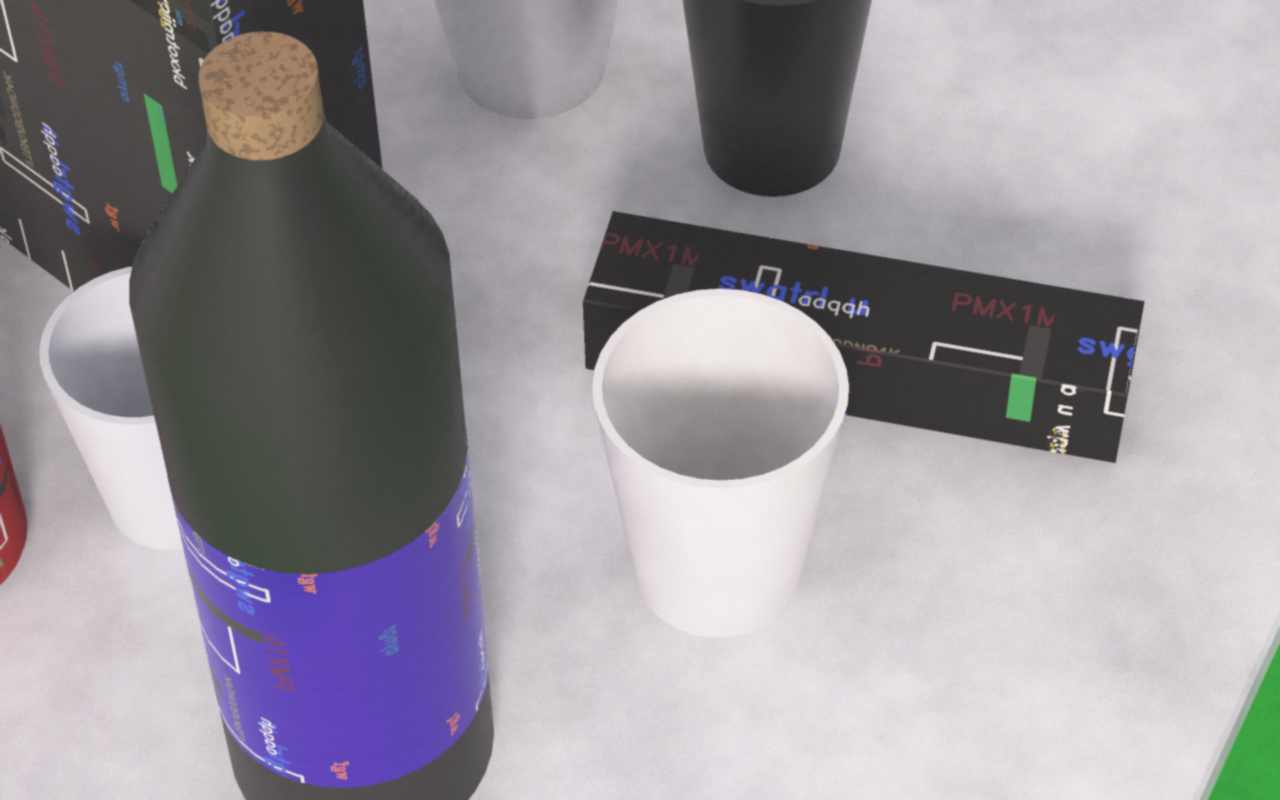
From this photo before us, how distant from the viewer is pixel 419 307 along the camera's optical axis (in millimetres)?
810

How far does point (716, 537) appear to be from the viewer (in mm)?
971

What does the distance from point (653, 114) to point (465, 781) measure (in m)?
0.32

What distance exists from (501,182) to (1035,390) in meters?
0.23

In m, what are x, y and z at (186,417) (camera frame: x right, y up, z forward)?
(-0.123, -0.005, 0.818)

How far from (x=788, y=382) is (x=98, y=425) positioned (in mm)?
228

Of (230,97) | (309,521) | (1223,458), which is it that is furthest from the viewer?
(1223,458)

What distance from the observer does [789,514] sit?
97.3 cm

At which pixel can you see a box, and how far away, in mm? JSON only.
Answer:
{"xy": [903, 331], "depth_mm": 1063}

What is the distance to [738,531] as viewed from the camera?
96.8cm

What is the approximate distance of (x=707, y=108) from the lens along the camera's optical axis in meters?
1.13

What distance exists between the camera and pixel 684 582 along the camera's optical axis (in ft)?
3.29

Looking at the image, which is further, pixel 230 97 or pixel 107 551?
pixel 107 551

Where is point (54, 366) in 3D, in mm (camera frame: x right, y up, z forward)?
(-195, 11, 1008)

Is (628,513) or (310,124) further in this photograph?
(628,513)

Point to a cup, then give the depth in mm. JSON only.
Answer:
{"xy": [720, 422], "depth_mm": 1034}

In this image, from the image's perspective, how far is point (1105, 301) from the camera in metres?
1.07

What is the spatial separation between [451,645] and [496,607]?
119 millimetres

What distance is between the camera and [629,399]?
1003 millimetres
